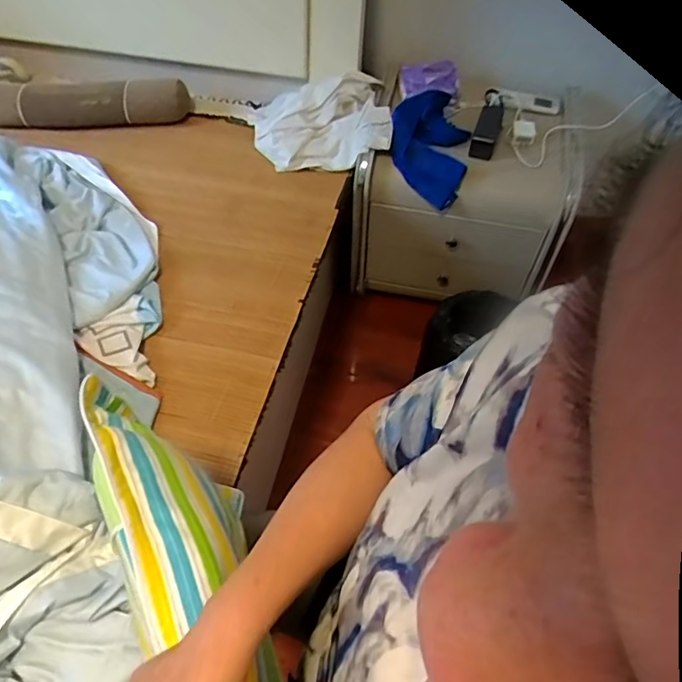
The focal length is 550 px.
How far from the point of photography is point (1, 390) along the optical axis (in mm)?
785

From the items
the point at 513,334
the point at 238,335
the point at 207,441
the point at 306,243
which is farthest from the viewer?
the point at 306,243

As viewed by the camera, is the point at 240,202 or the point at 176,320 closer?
the point at 176,320

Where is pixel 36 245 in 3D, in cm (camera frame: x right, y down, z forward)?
(-54.8, -17.2, 98.5)

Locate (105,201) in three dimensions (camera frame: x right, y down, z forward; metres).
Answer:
(-0.498, -0.294, 1.156)

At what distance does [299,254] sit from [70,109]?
2.618ft

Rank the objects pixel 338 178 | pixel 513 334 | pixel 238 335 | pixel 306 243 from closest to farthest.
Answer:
pixel 513 334 → pixel 238 335 → pixel 306 243 → pixel 338 178

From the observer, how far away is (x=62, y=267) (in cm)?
98.6

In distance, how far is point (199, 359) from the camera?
948mm

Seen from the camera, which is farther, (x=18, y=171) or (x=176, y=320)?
(x=18, y=171)

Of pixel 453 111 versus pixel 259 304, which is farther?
pixel 453 111

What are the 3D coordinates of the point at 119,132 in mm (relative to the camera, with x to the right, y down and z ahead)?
(-548, -517, 1355)

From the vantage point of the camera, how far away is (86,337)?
93.4 cm

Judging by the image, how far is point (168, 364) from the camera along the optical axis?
0.94m

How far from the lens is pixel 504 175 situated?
1.26 m

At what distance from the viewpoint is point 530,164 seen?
127.5 cm

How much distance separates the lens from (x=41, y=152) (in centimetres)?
122.3

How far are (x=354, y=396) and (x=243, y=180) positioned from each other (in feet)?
2.00

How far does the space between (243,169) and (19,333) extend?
65.5 cm

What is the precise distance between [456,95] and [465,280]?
452 mm

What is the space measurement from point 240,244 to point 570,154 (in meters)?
0.78

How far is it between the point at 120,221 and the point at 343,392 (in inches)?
26.84

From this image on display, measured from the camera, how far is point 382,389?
151.0 centimetres
